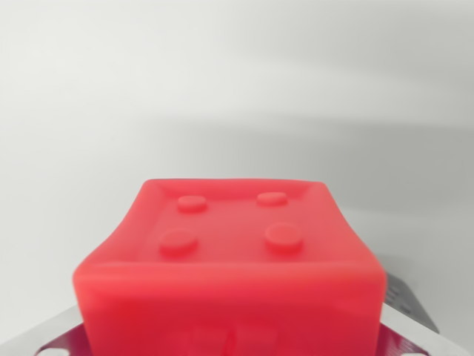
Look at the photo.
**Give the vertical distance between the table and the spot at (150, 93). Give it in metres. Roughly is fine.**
around 0.00 m

